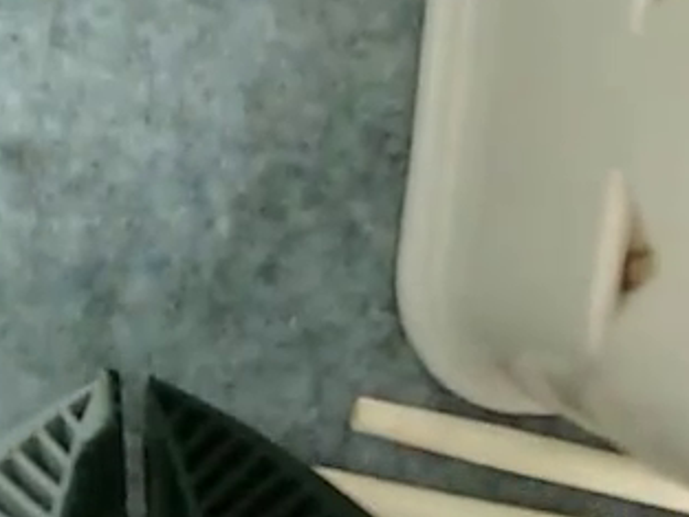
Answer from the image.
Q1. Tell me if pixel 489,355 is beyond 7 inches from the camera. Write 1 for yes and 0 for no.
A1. 0

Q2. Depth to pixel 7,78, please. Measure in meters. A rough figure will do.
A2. ~0.13 meters

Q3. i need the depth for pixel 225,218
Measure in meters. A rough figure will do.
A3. ~0.13 meters

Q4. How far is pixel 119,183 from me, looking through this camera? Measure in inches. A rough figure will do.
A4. ~5 inches

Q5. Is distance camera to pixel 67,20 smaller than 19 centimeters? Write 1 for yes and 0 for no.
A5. 1

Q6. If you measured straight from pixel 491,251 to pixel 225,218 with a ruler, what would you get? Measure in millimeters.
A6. ~35 millimeters

